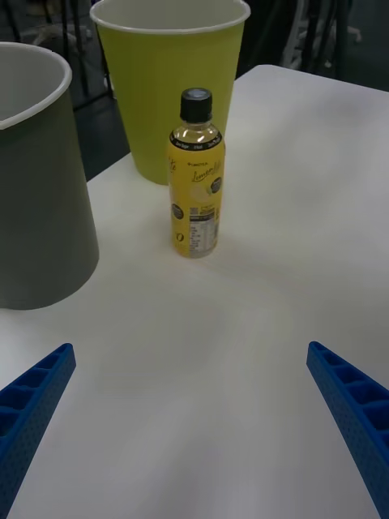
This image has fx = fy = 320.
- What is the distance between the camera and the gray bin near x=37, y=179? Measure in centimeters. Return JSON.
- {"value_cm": 26.6}
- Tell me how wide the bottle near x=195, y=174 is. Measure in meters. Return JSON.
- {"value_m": 0.059}
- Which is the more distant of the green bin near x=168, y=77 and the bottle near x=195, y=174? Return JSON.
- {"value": "green bin"}
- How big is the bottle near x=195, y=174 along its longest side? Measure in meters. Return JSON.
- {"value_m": 0.206}
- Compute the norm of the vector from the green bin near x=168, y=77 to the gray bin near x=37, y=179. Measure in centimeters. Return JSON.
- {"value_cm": 22.6}
